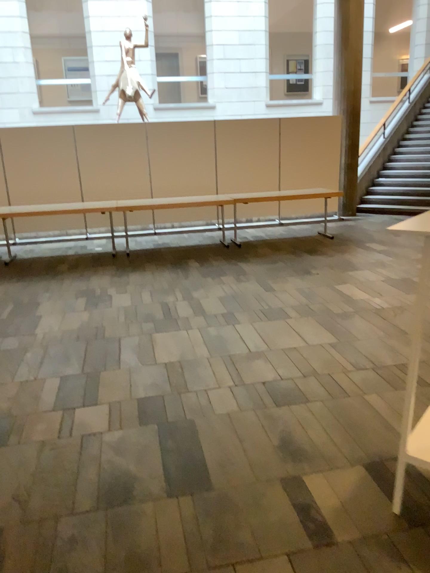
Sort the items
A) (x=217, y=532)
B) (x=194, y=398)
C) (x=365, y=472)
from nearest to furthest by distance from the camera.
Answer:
(x=217, y=532), (x=365, y=472), (x=194, y=398)

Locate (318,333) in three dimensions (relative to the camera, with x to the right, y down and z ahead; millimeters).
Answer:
(824, 393, 3838)

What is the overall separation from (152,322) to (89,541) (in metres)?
2.46

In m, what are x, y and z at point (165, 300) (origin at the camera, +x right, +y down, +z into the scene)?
(-0.51, 0.15, 4.84)

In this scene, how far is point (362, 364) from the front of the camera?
3266mm

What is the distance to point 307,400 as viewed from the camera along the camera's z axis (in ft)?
9.31

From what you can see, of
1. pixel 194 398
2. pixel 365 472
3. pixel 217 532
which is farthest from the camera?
pixel 194 398

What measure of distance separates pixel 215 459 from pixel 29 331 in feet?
8.04

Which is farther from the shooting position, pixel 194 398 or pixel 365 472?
pixel 194 398

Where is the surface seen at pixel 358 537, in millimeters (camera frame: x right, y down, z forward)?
(552, 979, 1844)

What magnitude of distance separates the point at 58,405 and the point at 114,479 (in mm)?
844

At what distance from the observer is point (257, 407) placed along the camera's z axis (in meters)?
2.79

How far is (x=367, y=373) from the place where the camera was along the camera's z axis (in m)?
3.14

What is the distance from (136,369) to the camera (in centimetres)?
334

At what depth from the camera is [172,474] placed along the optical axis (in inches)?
88.5

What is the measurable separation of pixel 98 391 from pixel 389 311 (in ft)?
8.71

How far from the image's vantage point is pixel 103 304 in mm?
4754

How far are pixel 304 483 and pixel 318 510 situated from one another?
170 millimetres

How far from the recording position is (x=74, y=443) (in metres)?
2.53

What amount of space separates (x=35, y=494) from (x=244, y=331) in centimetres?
217

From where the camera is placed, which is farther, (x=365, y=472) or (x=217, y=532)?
(x=365, y=472)

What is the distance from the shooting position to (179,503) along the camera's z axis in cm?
206
